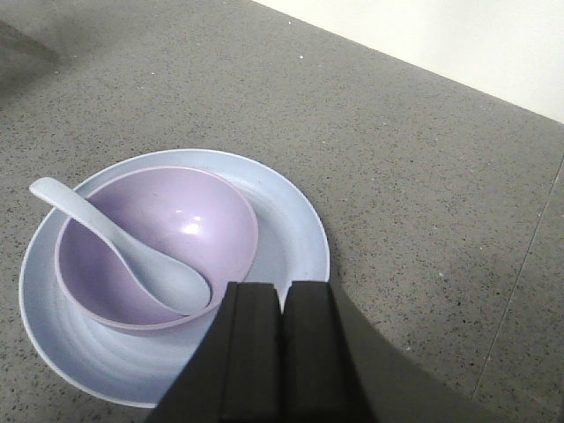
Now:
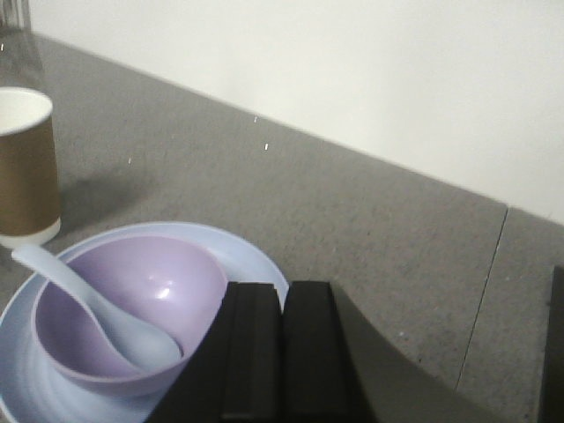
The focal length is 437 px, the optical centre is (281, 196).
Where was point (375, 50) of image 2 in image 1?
out of view
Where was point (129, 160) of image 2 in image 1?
[151, 74]
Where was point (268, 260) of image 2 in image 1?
[300, 194]
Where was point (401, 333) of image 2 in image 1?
[440, 274]
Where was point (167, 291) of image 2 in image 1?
[195, 226]
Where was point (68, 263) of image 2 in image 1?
[88, 199]
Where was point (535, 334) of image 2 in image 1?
out of view
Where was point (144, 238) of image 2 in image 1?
[167, 170]
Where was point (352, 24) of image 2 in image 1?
out of view
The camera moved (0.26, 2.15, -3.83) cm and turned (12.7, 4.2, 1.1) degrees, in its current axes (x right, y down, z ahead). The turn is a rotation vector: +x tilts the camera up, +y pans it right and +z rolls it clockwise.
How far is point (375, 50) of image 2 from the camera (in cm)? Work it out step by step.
In image 1: out of view, so can't triangulate
Depth ≈ 59.9 cm
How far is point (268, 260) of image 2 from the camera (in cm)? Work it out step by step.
In image 1: (300, 194)
Lens distortion: small
Corrected for the turn = (300, 194) rotated by (-12.7, -4.2, -1.1) degrees = (269, 292)
Disparity in y = 292 - 260 = 32 px
Pixels from centre = 292 - 196 = 96 px
Depth = (focal length × move down - pixels from centre × move ahead) / disparity = (437 × 2.15 - 96 × (-3.83)) / 32 = (939.55 - (-367.68)) / 32 = 1307.23 / 32 = 40.9 cm
